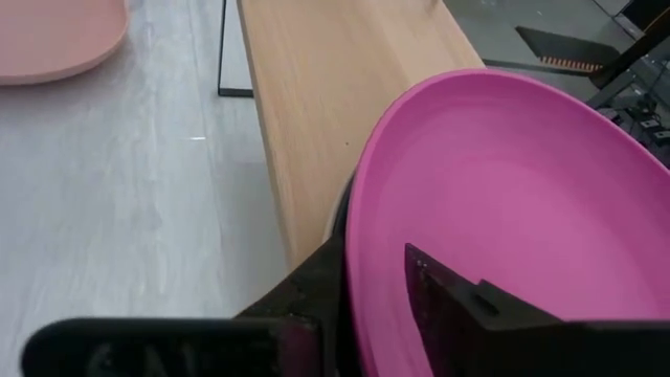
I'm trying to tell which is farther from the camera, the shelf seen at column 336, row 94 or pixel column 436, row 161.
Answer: The shelf seen at column 336, row 94
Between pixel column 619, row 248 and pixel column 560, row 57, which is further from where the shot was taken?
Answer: Pixel column 560, row 57
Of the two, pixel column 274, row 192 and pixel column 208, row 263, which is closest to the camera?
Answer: Pixel column 274, row 192
